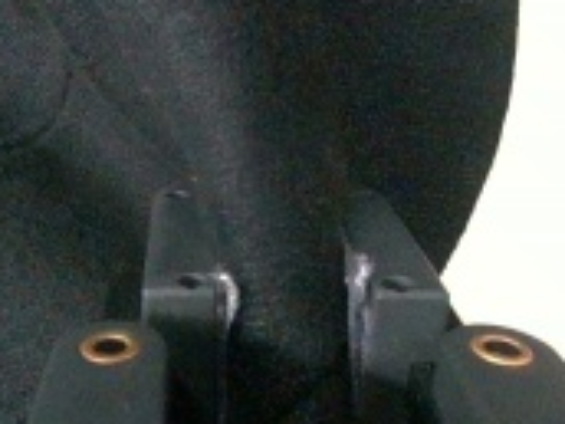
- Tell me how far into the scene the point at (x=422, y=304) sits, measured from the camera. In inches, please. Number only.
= 3.1
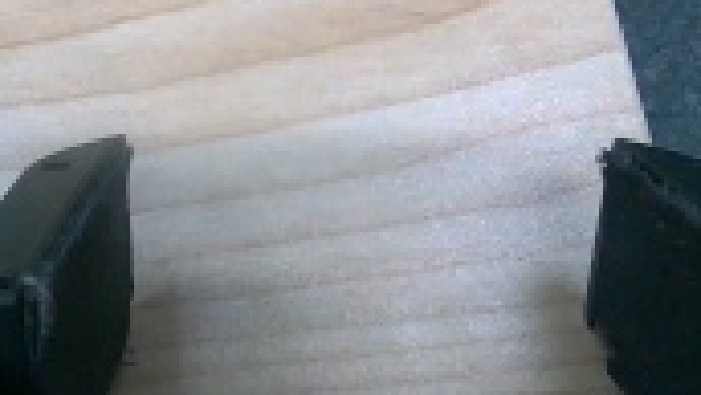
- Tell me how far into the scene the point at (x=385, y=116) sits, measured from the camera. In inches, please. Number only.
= 5.9
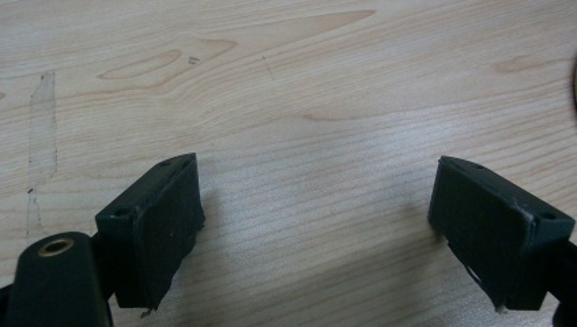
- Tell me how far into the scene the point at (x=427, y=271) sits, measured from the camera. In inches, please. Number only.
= 3.7
